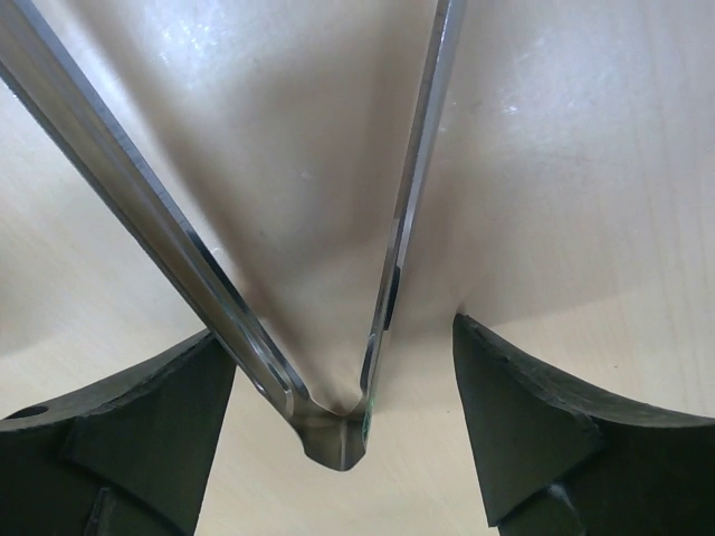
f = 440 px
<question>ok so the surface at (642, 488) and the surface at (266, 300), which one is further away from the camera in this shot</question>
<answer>the surface at (266, 300)</answer>
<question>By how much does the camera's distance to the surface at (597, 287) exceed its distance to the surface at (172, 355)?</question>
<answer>about 30 mm</answer>
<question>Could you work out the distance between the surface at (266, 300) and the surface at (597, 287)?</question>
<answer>about 105 mm</answer>
